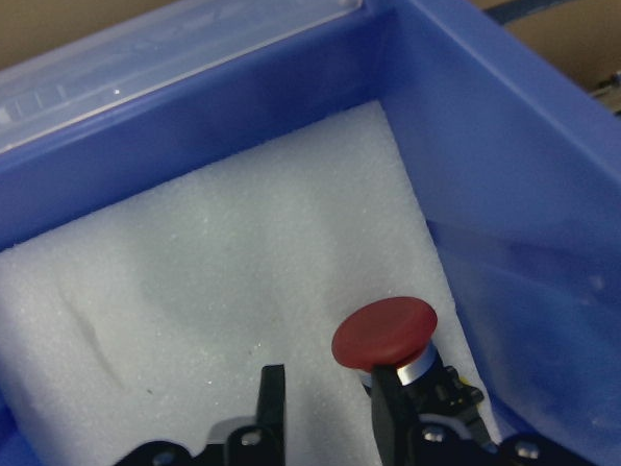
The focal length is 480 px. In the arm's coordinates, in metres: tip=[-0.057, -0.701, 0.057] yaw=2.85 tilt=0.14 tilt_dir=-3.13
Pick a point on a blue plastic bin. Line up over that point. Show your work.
Blue plastic bin: pixel (511, 153)
Spot straight below the gripper: (311, 362)
Error right in the image ≈ 0.038 m
Error up in the image ≈ 0.076 m
Image right, in the arm's axes = (cos(yaw), sin(yaw)) = (cos(2.85), sin(2.85)) = (-0.958, 0.287)
Image up, in the arm's axes = (-sin(yaw), cos(yaw)) = (-0.287, -0.958)
Move = error right × image right + error up × image up = 0.038 × (-0.958, 0.287) + 0.076 × (-0.287, -0.958) = (-0.058, -0.062) m
Target = tip + move = (-0.057, -0.701) + (-0.058, -0.062) = (-0.115, -0.763) m
Length of the move = √((-0.058)² + (-0.062)²) = 0.085 m
Lined up already (within 0.02 m)? 0.085 ≥ 0.02, so no
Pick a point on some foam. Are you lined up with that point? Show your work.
Foam: pixel (126, 327)
Spot straight below the gripper: (311, 362)
Error right in the image ≈ -0.070 m
Error up in the image ≈ 0.018 m
Image right, in the arm's axes = (cos(yaw), sin(yaw)) = (cos(2.85), sin(2.85)) = (-0.958, 0.287)
Image up, in the arm's axes = (-sin(yaw), cos(yaw)) = (-0.287, -0.958)
Move = error right × image right + error up × image up = -0.070 × (-0.958, 0.287) + 0.018 × (-0.287, -0.958) = (0.062, -0.037) m
Target = tip + move = (-0.057, -0.701) + (0.062, -0.037) = (0.005, -0.738) m
Length of the move = √(0.062² + (-0.037)²) = 0.072 m
Lined up (within 0.02 m)? 0.072 ≥ 0.02, so no
